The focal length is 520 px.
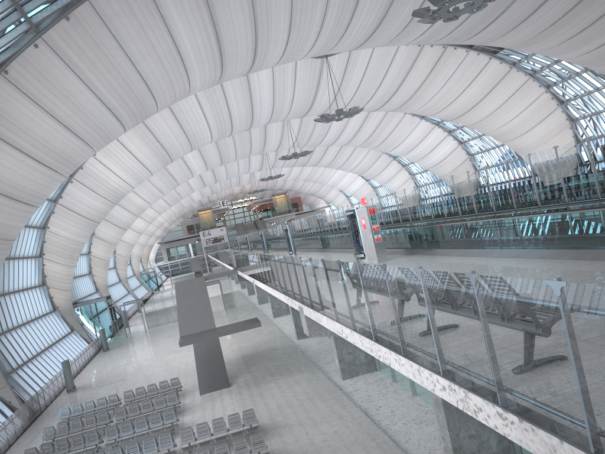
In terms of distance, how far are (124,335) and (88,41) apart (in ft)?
107

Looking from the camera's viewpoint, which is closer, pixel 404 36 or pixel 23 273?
pixel 404 36

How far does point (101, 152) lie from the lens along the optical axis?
3936 centimetres

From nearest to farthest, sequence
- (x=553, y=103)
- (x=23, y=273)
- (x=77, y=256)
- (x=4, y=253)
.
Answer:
(x=4, y=253), (x=23, y=273), (x=77, y=256), (x=553, y=103)

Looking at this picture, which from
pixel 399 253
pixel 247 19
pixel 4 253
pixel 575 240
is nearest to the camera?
pixel 575 240

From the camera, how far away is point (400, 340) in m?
5.89

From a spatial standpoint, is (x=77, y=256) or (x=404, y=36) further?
(x=77, y=256)

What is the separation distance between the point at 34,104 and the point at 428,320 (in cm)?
2258

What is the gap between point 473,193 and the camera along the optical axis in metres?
15.5

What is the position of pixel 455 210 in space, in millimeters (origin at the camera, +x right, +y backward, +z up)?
(4899, -16808, 540)

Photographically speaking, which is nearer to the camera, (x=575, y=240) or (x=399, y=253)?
(x=575, y=240)

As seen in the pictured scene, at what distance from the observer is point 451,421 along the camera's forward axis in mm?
12283

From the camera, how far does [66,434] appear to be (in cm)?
2123

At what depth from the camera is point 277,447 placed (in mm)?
16523

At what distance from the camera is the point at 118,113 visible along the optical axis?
86.8 ft

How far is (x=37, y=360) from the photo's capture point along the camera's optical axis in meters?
33.0

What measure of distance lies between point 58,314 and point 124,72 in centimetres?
2614

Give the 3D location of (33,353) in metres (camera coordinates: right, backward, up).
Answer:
(-17.31, -33.77, -8.17)

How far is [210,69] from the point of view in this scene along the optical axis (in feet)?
92.3

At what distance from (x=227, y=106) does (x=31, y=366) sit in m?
23.6

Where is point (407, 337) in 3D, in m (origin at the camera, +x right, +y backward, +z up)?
(1.13, -5.67, -1.20)

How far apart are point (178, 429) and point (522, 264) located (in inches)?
598

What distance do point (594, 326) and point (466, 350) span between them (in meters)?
1.63
